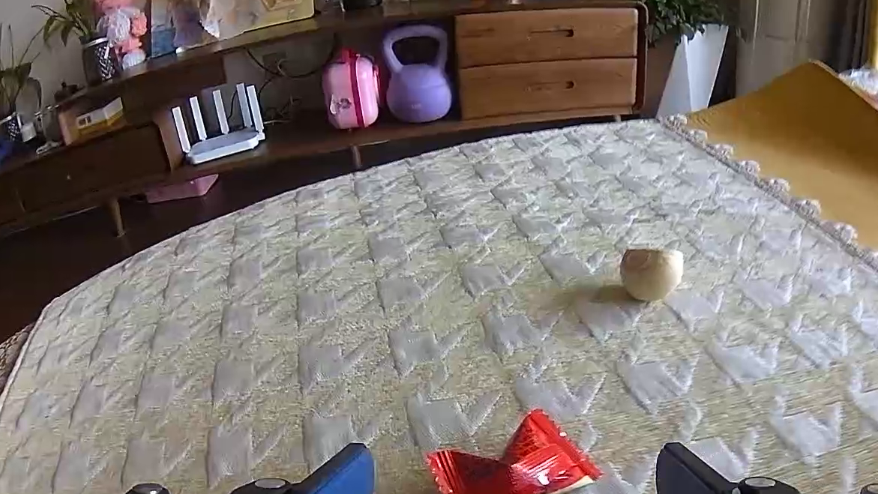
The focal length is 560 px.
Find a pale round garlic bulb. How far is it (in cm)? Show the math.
Position in the image: (651, 272)
Endpoints: (620, 275), (682, 275)
Apparent size = 682 − 620 = 62 px
True size ≈ 3.0 cm
Depth = focal length × true size ÷ apparent size = 560 × 3.0 ÷ 62 = 27.1 cm
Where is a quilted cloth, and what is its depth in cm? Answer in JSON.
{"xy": [341, 297], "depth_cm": 28.2}
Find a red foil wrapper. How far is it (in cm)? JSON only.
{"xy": [510, 477], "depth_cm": 16.9}
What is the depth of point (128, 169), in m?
1.291
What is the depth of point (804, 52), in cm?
140.4
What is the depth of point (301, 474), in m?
0.196
